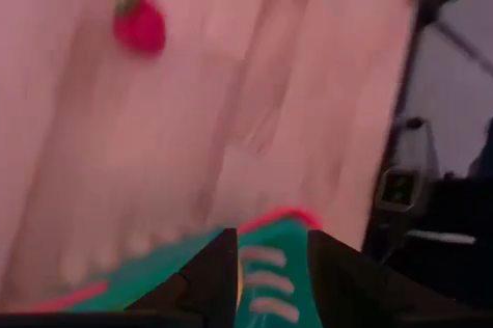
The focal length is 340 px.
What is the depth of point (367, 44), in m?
0.383
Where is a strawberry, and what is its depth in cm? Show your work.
Location: (139, 27)
Edge pixels: (113, 26), (164, 26)
Apparent span = 164 - 113 = 51 px
Physical span ≈ 3.6 cm
Depth = focal length · physical span / apparent span = 340 · 3.6 / 51 = 24.0 cm
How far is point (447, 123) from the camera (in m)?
1.859
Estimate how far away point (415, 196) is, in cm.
35.1
